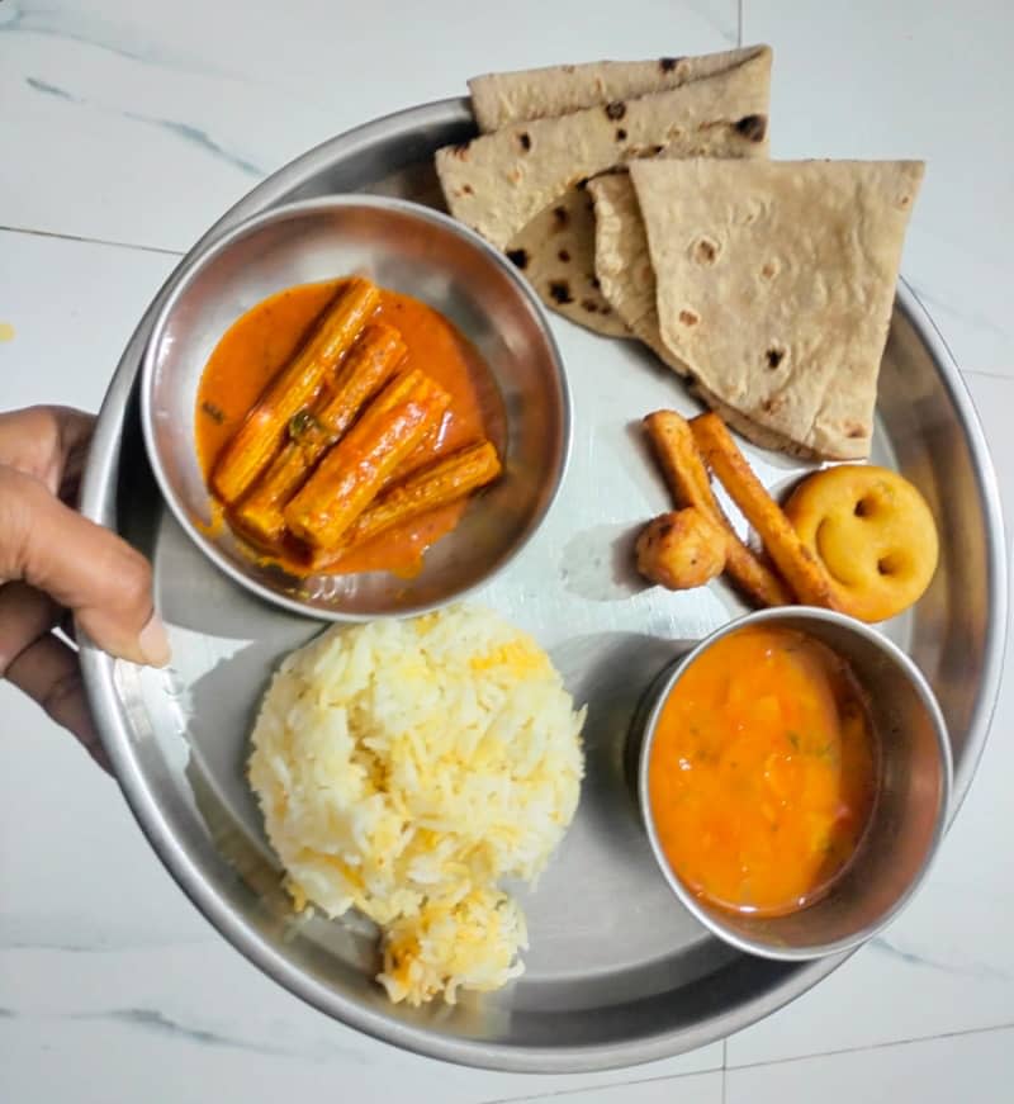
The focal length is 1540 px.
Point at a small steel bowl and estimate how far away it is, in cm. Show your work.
Position in the image: (399, 268)
Endpoints: (190, 264), (544, 511)
Span in the image = √((544 - 190)² + (511 - 264)²) = 432 px
Real span ≈ 13.3 cm
Depth = focal length · real span / span in the image = 1540 · 13.3 / 432 = 47.4 cm
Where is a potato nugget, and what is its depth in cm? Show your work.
Position in the image: (867, 536)
Endpoints: (821, 472), (913, 603)
Span in the image = √((913 - 821)² + (603 - 472)²) = 160 px
Real span ≈ 5.2 cm
Depth = focal length · real span / span in the image = 1540 · 5.2 / 160 = 50.0 cm
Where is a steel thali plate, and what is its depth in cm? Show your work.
Position in the image: (584, 625)
Endpoints: (151, 838), (995, 488)
Span in the image = √((995 - 151)² + (838 - 488)²) = 914 px
Real span ≈ 29.2 cm
Depth = focal length · real span / span in the image = 1540 · 29.2 / 914 = 49.2 cm
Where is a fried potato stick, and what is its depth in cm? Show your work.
Position in the image: (702, 497)
Endpoints: (652, 413), (771, 603)
Span in the image = √((771 - 652)² + (603 - 413)²) = 224 px
Real span ≈ 7.2 cm
Depth = focal length · real span / span in the image = 1540 · 7.2 / 224 = 49.5 cm
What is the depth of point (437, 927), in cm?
45.9
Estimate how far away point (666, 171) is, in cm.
47.8
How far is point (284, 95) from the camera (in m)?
0.566
